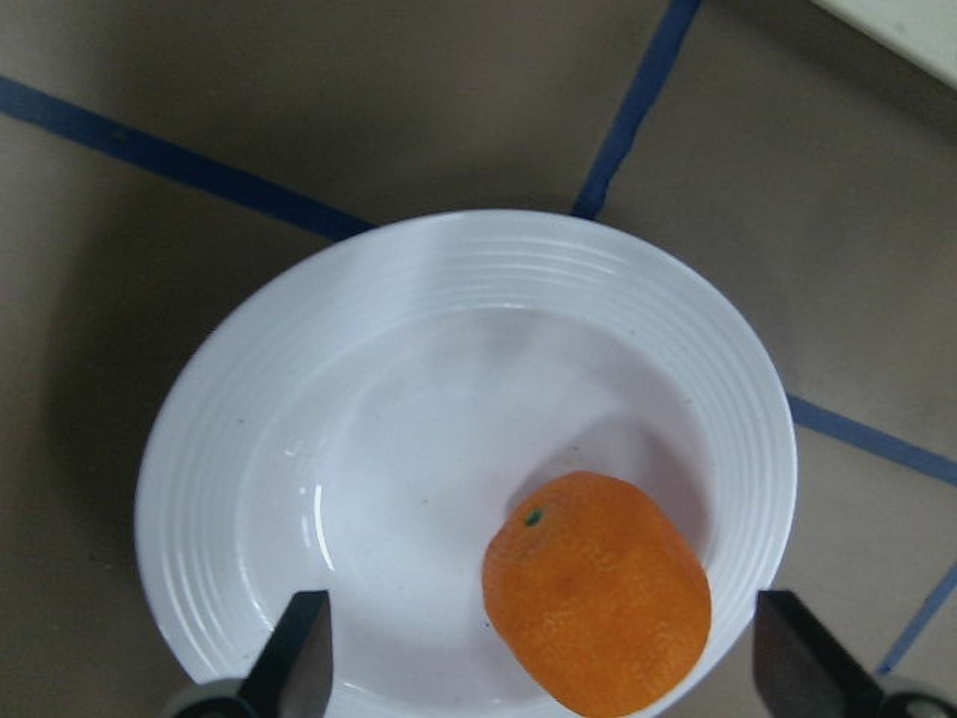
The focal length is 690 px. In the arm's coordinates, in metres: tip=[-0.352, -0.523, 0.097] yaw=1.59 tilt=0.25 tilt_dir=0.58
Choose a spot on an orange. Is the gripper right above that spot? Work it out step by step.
Orange: at (595, 590)
Where the gripper would land: (483, 441)
Offset right in the image ≈ 0.026 m
Offset up in the image ≈ -0.025 m
Image right, in the arm's axes = (cos(yaw), sin(yaw)) = (cos(1.59), sin(1.59)) = (-0.019, 1.000)
Image up, in the arm's axes = (-sin(yaw), cos(yaw)) = (-1.000, -0.019)
Move = offset right · image right + offset up · image up = 0.026 · (-0.019, 1.000) + (-0.025) · (-1.000, -0.019) = (0.025, 0.026) m
Target = tip + move = (-0.352, -0.523) + (0.025, 0.026) = (-0.327, -0.497) m
Distance to move = √(0.025² + 0.026²) = 0.036 m
Lined up (within 0.02 m)? 0.036 ≥ 0.02, so no
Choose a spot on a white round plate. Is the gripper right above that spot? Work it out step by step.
White round plate: at (347, 442)
Where the gripper would land: (483, 441)
Offset right in the image ≈ -0.047 m
Offset up in the image ≈ 0.007 m
Image right, in the arm's axes = (cos(yaw), sin(yaw)) = (cos(1.59), sin(1.59)) = (-0.019, 1.000)
Image up, in the arm's axes = (-sin(yaw), cos(yaw)) = (-1.000, -0.019)
Move = offset right · image right + offset up · image up = -0.047 · (-0.019, 1.000) + 0.007 · (-1.000, -0.019) = (-0.006, -0.047) m
Target = tip + move = (-0.352, -0.523) + (-0.006, -0.047) = (-0.358, -0.570) m
Distance to move = √((-0.006)² + (-0.047)²) = 0.047 m
Lined up (within 0.02 m)? 0.047 ≥ 0.02, so no
